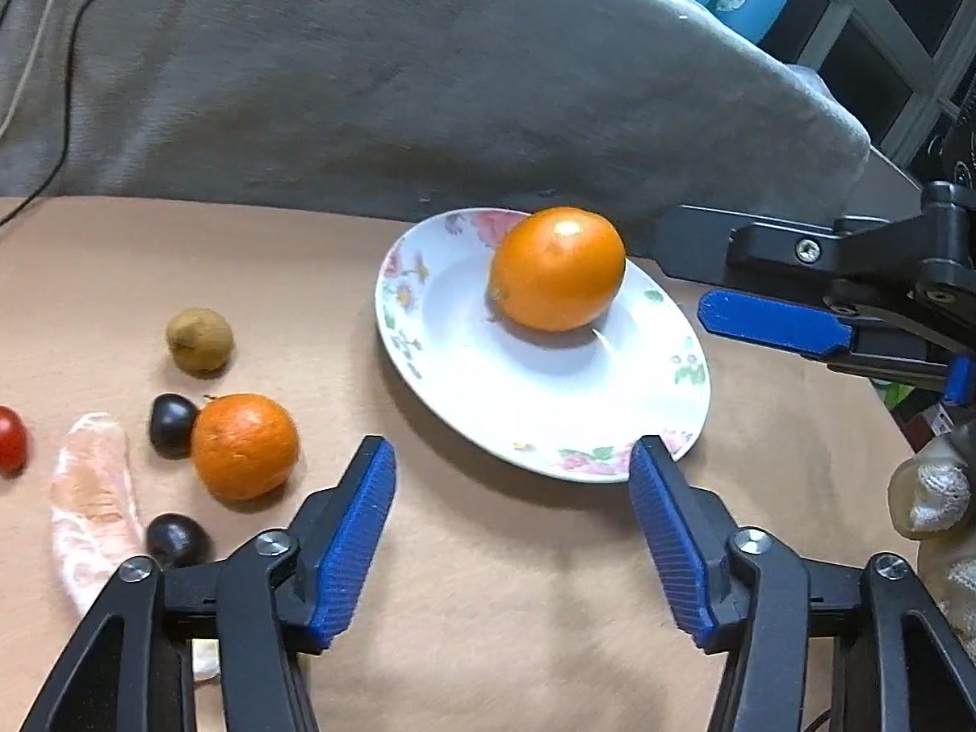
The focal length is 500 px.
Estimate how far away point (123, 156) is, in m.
0.21
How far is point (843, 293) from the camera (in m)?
0.09
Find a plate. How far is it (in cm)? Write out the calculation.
Pixel: (555, 405)
Edge pixels: (379, 275), (703, 422)
Span in the image = √((703 − 379)² + (422 − 275)²) = 356 px
Physical span ≈ 17.2 cm
Depth = focal length × physical span / span in the image = 500 × 17.2 / 356 = 24.2 cm
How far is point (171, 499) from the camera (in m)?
0.14
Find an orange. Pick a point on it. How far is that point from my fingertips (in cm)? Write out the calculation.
Where the fingertips would meet: at (512, 446), depth ≈ 13.1 cm
Orange: at (560, 263), depth ≈ 23.9 cm
Ahead = object depth − fingertip depth = 23.9 − 13.1 = 10.8 cm
Right of the fingertips ≈ 2.3 cm
Down from the fingertips ≈ -6.1 cm
Total distance = √(ahead² + right² + down²) = √(10.8² + 2.3² + (-6.1)²) = 12.6 cm
